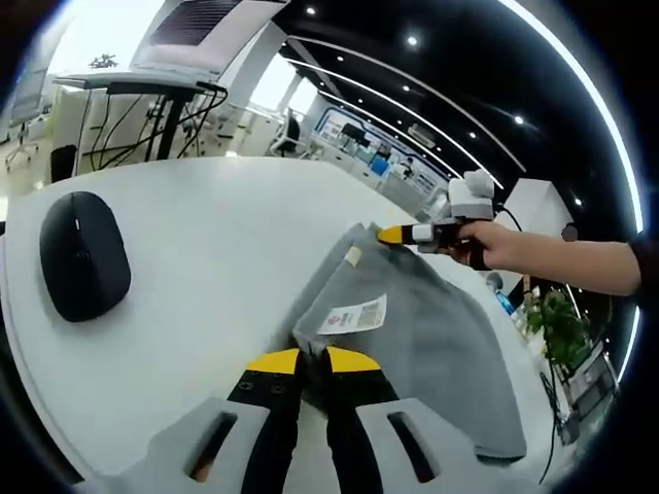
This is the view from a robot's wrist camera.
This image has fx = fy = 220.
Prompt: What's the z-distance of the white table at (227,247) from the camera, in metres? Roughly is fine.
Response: Roughly 0.18 m from the viewpoint.

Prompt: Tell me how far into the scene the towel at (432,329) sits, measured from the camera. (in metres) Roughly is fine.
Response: Somewhere near 0.21 m.

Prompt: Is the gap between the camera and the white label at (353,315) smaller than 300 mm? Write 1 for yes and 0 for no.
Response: 1

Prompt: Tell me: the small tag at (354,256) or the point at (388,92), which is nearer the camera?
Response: The small tag at (354,256) sits closer.

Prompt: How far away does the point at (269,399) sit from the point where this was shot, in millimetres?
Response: The depth is 64 mm.

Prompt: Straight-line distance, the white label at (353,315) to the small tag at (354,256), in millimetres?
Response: Best guess: 118 mm.

